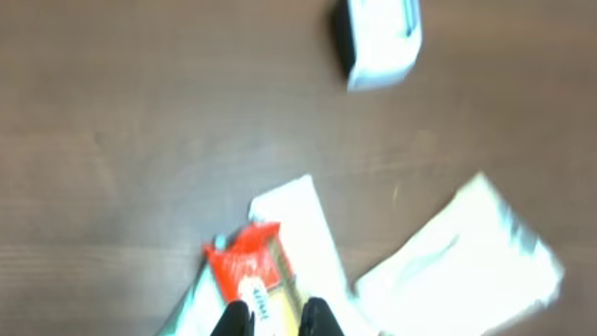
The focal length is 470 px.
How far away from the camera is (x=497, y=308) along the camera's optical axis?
23.56 inches

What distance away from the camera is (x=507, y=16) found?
0.731 meters

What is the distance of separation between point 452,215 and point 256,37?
1.112ft

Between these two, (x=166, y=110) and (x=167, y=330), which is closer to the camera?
(x=167, y=330)

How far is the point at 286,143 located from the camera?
1.853 feet

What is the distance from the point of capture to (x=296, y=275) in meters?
0.497

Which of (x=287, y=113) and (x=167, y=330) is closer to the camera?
(x=167, y=330)

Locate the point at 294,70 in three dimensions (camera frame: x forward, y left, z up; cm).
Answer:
(59.3, 0.6, 12.4)

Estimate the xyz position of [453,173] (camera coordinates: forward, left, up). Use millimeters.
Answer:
(628, -204, -7)

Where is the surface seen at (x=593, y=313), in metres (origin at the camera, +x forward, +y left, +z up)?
(0.641, -0.391, -0.194)

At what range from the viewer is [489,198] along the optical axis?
2.085ft

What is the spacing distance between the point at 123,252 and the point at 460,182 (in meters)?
0.431

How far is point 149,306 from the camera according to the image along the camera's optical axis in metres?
0.473

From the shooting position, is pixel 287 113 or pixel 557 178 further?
pixel 557 178

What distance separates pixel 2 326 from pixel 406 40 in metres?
0.540

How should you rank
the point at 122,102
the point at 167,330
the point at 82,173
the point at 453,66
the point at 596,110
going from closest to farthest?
1. the point at 167,330
2. the point at 82,173
3. the point at 122,102
4. the point at 453,66
5. the point at 596,110

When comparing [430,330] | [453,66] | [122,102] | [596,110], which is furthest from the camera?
[596,110]

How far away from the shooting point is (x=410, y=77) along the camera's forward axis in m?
0.646

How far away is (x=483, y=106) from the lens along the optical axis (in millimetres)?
672

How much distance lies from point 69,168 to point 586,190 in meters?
0.692

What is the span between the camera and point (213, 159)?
532mm

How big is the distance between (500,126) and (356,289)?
0.322 m

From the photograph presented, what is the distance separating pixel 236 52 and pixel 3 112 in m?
0.272
